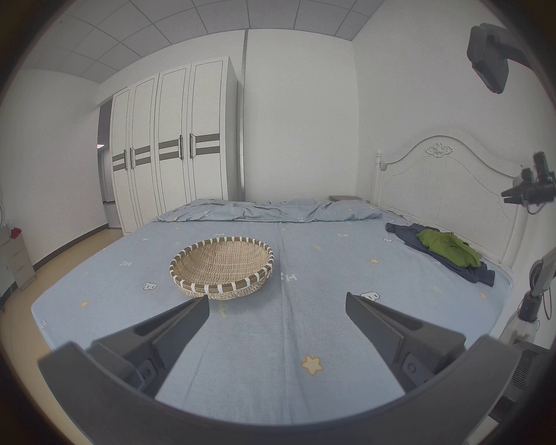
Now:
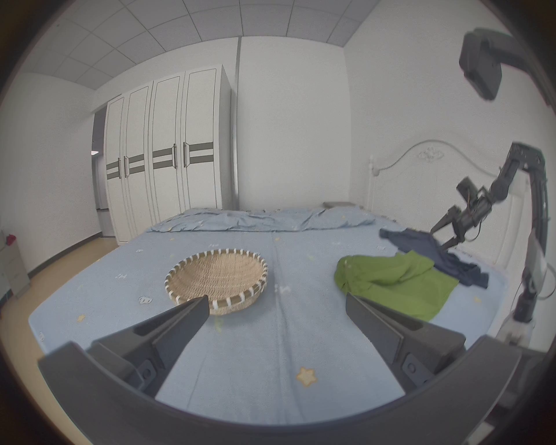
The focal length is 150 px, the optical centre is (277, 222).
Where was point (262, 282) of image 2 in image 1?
[268, 268]
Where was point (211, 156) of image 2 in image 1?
[217, 148]
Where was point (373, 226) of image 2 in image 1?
[379, 220]
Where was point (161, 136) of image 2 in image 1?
[167, 128]
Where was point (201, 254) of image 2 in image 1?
[207, 241]
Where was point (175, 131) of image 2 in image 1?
[182, 123]
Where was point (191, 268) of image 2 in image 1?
[197, 255]
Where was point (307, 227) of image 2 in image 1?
[314, 218]
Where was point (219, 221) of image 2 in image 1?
[225, 211]
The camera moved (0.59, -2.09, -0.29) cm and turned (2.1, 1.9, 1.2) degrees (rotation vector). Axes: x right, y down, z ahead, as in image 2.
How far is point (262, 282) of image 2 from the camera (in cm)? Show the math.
Same point in image 1: (268, 268)
Lens distortion: small
With the camera's turn undone = (268, 268) rotated by (-2.1, -1.9, -1.2) degrees = (264, 274)
Parallax in y = 274 − 282 = -8 px, too small to triangulate
Depth by eye ≈ 34.1 cm
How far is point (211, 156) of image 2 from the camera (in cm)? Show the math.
Same point in image 1: (217, 148)
Lens distortion: too large to triangulate
Depth by eye ≈ 125.9 cm
